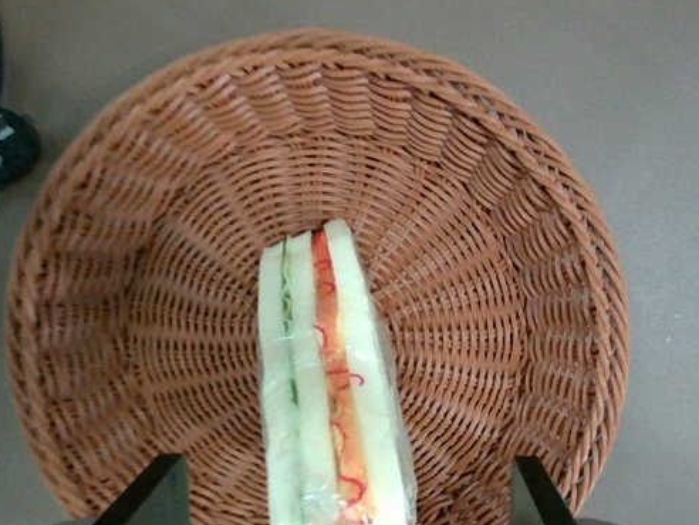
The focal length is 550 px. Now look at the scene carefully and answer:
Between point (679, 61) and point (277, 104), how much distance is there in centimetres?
21.3

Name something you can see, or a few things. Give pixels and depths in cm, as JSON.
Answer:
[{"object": "basket", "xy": [120, 225], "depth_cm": 28.9}]

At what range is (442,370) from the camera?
11.35 inches

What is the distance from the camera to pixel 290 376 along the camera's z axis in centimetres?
22.7

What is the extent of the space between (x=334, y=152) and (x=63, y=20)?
0.161m

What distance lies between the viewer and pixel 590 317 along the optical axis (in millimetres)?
246

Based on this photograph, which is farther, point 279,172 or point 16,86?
point 16,86

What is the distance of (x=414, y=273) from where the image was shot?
0.938ft

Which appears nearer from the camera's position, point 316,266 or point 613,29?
point 316,266

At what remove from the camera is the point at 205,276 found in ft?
0.978

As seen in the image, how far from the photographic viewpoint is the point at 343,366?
0.730ft

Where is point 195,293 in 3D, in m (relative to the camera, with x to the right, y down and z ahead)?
(-0.081, 0.017, 0.300)

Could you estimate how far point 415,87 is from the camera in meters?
0.247

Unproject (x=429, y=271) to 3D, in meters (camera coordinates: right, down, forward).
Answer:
(0.042, 0.005, 0.284)

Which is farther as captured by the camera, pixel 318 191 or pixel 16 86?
pixel 16 86

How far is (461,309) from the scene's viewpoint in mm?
287

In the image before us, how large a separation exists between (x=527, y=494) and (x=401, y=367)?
0.169 metres

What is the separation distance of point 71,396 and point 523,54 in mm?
292
